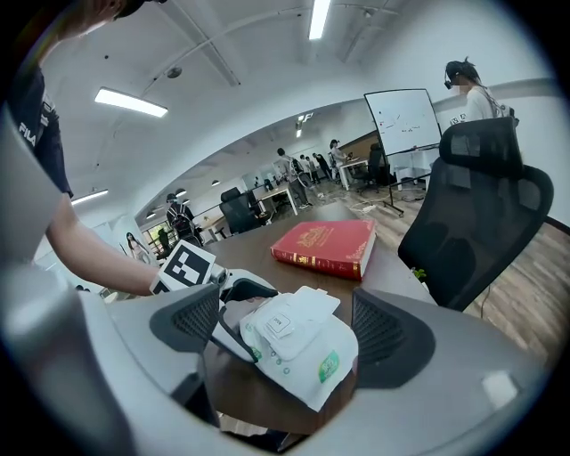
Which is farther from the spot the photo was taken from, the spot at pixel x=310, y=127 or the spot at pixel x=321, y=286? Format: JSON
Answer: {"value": "spot at pixel x=310, y=127"}
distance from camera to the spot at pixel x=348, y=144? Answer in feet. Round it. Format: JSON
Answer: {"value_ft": 14}
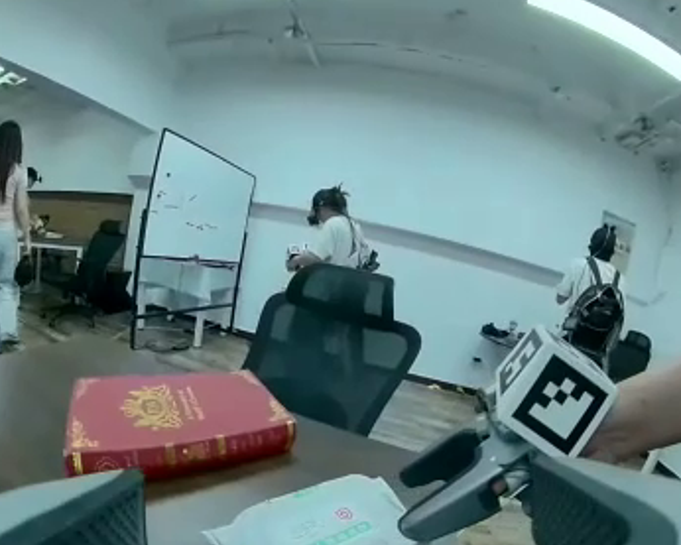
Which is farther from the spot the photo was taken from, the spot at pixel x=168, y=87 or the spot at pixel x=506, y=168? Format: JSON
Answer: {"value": "spot at pixel x=168, y=87"}
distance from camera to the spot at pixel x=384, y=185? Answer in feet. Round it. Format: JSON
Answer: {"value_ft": 10}
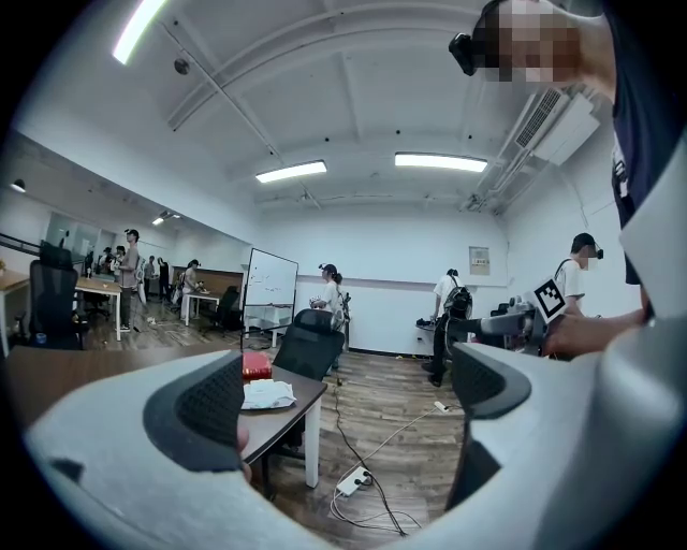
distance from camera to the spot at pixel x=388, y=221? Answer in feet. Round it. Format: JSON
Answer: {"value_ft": 11}
